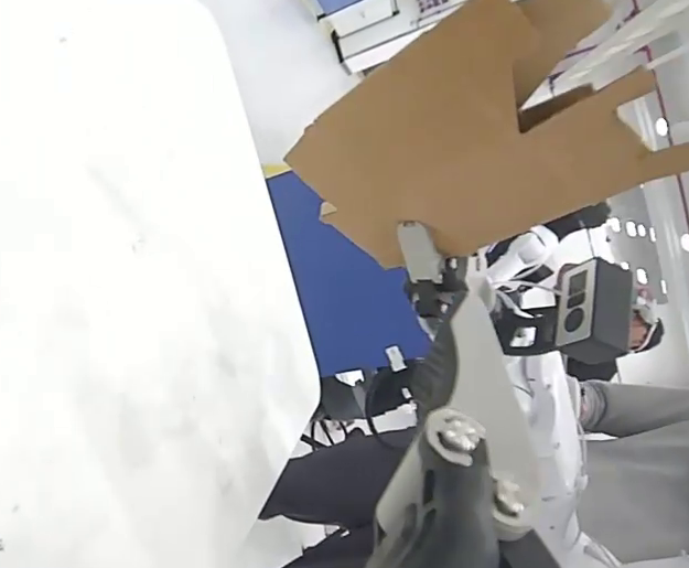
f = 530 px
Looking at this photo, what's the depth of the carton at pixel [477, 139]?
316 millimetres
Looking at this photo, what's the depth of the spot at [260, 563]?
1990 millimetres
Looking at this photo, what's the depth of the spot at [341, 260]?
1560 millimetres
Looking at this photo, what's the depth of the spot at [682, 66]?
6576 millimetres
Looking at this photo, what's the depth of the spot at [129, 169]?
418 millimetres
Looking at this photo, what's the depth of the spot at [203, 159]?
586 millimetres
